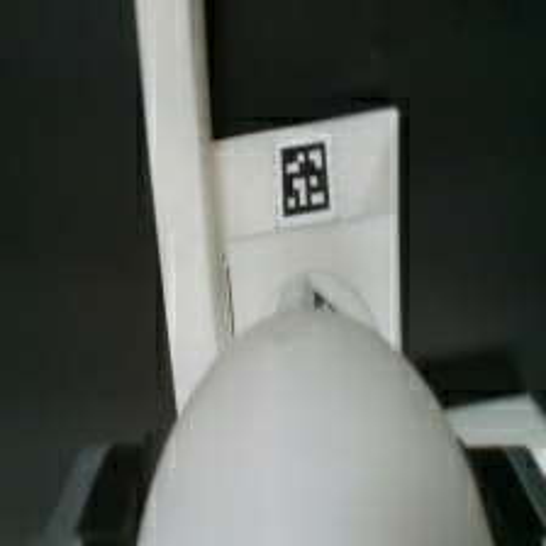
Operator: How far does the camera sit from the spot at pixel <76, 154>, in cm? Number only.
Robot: 19.1
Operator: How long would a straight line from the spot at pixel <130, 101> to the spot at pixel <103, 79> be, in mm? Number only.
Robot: 14
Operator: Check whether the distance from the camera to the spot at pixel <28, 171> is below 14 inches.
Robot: Yes
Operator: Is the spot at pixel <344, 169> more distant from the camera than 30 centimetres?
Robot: No
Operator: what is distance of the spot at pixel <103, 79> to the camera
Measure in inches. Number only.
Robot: 7.3
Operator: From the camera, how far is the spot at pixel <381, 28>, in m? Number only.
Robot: 0.178
